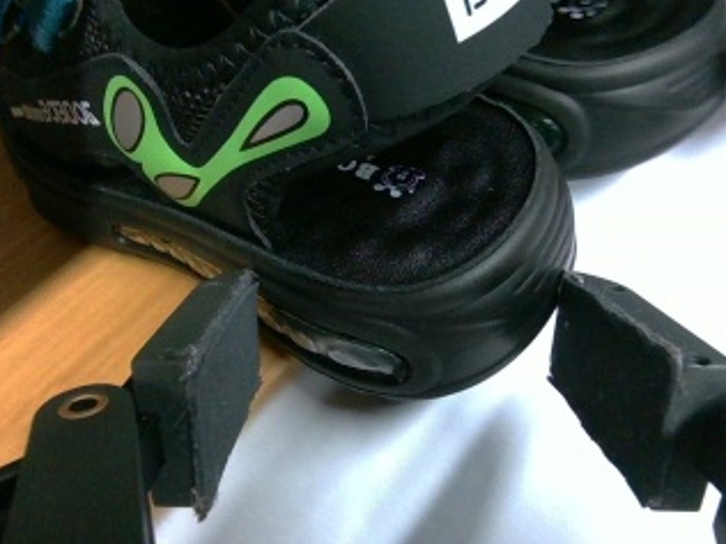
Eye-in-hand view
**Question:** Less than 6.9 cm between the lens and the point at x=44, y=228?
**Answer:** No

